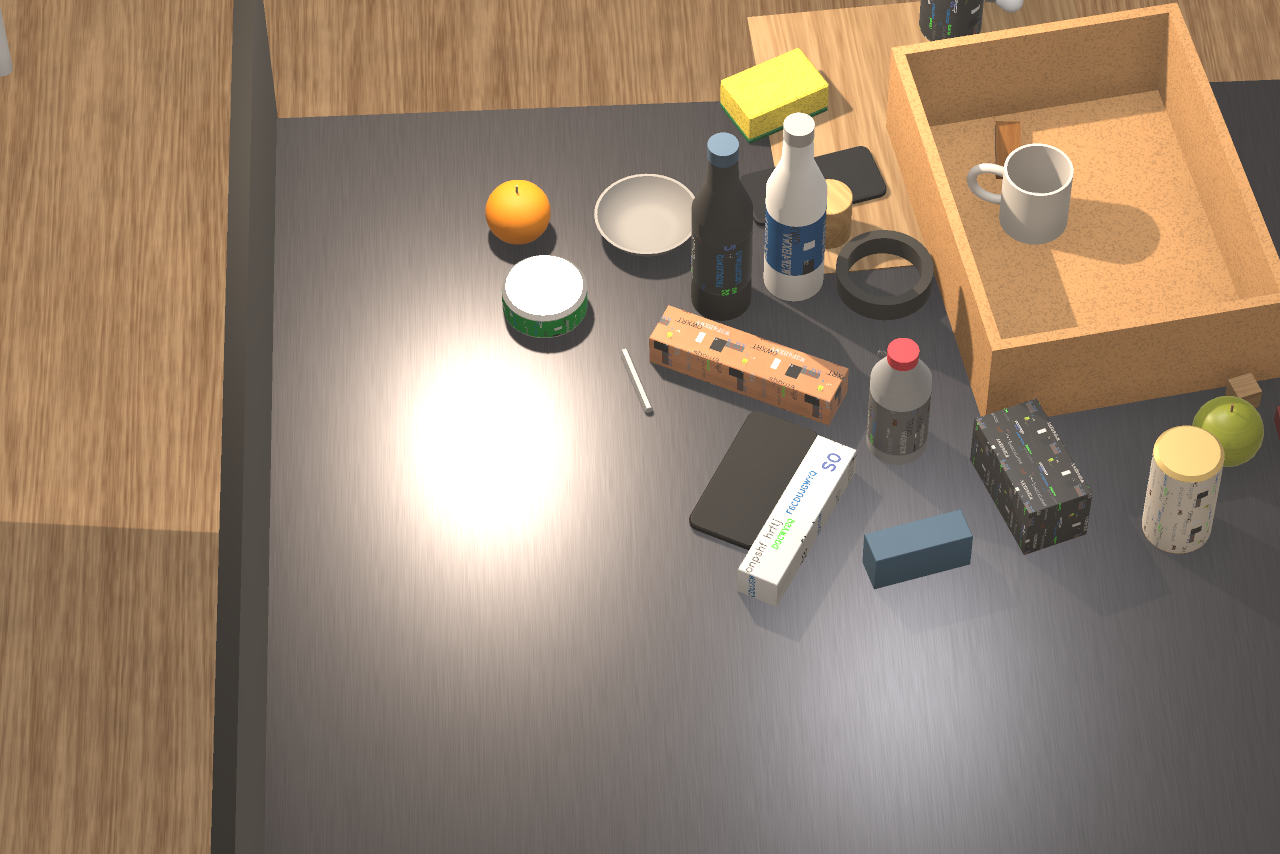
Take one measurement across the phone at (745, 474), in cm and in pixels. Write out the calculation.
Physical size ~ 6.8 cm
Edge pixels: (721, 461), (780, 495)
Apparent size = sqrt((780 - 721)**2 + (495 - 461)**2) = 68 px
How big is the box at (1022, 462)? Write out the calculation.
Physical size ~ 14.0 cm
Edge pixels: (994, 412), (1066, 540)
Apparent size = sqrt((1066 - 994)**2 + (540 - 412)**2) = 147 px
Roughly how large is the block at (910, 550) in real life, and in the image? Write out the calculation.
Physical size ~ 10.6 cm
Edge pixels: (863, 563), (972, 535)
Apparent size = sqrt((972 - 863)**2 + (563 - 535)**2) = 113 px
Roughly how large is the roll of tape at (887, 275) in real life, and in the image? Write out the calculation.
Physical size ~ 9.6 cm
Edge pixels: (836, 275), (932, 275)
Apparent size = 932 - 836 = 96 px
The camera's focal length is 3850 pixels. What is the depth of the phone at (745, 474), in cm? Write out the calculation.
Depth = focal length * physical size / apparent size = 3850 * 6.8 / 68 = 385.0 cm
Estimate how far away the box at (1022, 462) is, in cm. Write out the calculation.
Depth = focal length * physical size / apparent size = 3850 * 14.0 / 147 = 366.7 cm
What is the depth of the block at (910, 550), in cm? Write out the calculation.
Depth = focal length * physical size / apparent size = 3850 * 10.6 / 113 = 361.2 cm
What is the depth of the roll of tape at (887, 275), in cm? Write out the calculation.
Depth = focal length * physical size / apparent size = 3850 * 9.6 / 96 = 385.0 cm
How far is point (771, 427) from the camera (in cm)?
374.4
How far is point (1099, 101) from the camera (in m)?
4.003
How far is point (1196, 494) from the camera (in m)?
3.580
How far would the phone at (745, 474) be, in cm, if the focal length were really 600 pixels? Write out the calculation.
Depth = focal length * physical size / apparent size = 600 * 6.8 / 68 = 60.0 cm
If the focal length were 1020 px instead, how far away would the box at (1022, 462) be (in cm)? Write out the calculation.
Depth = focal length * physical size / apparent size = 1020 * 14.0 / 147 = 97.1 cm
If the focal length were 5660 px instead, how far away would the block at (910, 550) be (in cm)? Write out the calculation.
Depth = focal length * physical size / apparent size = 5660 * 10.6 / 113 = 530.9 cm
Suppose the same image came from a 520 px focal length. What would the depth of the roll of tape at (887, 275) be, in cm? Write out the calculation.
Depth = focal length * physical size / apparent size = 520 * 9.6 / 96 = 52.0 cm
